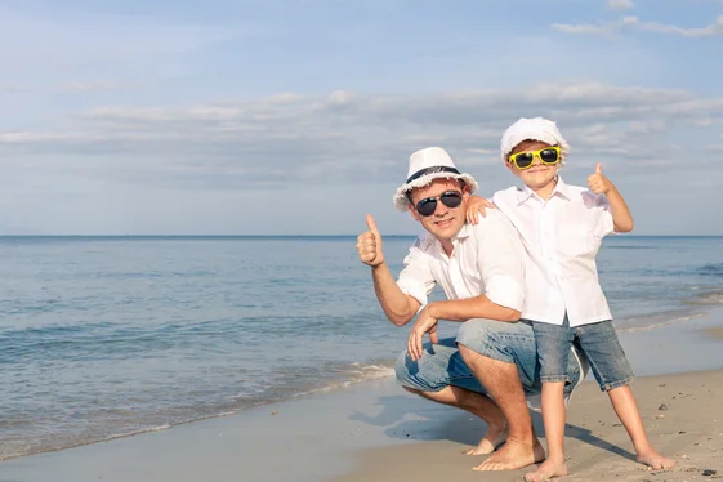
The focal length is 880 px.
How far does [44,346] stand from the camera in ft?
39.5

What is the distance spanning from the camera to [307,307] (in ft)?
56.9

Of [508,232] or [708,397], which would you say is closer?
[508,232]

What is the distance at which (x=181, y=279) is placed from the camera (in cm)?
2787

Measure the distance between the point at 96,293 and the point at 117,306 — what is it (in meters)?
3.78

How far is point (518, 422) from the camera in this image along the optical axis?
4678 mm

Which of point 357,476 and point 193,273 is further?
point 193,273

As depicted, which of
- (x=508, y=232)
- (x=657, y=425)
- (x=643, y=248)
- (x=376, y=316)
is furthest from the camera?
(x=643, y=248)

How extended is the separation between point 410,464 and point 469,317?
3.65 ft

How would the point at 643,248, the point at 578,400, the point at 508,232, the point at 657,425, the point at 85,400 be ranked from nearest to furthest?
the point at 508,232
the point at 657,425
the point at 578,400
the point at 85,400
the point at 643,248

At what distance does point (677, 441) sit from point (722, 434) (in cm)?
31

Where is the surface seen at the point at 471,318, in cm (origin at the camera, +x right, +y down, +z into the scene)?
(58, 41, 463)

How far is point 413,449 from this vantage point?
557 centimetres

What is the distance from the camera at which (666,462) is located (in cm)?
440

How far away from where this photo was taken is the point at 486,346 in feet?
14.8

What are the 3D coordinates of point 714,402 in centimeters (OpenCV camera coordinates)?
(254, 116, 631)

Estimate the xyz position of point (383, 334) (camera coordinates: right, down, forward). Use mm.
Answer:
(322, 1372, 12893)

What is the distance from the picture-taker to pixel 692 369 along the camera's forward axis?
8.60 m

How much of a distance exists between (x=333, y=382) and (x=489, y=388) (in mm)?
4379

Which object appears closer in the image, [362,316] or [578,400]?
[578,400]

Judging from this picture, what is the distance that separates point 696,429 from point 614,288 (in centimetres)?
1770

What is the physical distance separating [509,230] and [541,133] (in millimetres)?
521

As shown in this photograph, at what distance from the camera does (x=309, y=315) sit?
621 inches
